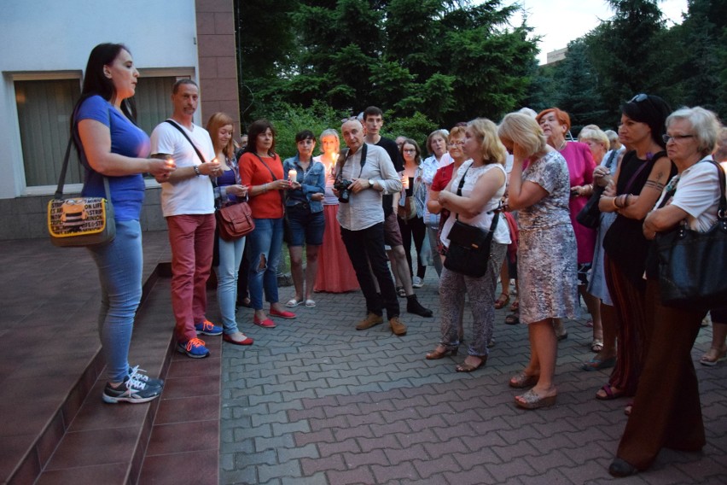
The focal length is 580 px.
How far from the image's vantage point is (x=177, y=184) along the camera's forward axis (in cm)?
431

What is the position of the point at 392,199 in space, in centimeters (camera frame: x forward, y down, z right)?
(637, -47, 31)

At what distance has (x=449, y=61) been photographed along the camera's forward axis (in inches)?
687

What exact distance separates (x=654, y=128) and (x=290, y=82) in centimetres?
1384

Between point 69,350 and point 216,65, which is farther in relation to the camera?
point 216,65

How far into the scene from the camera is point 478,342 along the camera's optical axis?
183 inches

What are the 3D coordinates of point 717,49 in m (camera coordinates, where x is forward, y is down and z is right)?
(28.27, -9.36, 17.20)

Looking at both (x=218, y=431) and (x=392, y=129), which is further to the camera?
(x=392, y=129)

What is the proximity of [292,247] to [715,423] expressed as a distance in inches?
168

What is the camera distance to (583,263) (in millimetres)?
4949

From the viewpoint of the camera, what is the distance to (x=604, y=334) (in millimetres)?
4621

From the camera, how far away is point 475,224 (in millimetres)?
4504

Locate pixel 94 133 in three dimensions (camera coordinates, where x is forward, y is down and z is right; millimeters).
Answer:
(3031, -567, -1404)

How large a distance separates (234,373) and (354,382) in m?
1.00

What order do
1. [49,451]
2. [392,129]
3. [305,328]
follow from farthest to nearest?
[392,129] → [305,328] → [49,451]

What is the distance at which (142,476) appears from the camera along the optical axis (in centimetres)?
300

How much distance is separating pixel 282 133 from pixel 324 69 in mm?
7276

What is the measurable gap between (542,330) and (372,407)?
127 cm

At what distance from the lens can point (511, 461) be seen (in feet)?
10.6

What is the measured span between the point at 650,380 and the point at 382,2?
1742 cm

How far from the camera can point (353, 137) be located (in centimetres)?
554

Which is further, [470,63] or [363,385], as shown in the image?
[470,63]

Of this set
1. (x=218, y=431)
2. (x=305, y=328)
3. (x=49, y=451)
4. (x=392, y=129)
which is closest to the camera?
(x=49, y=451)
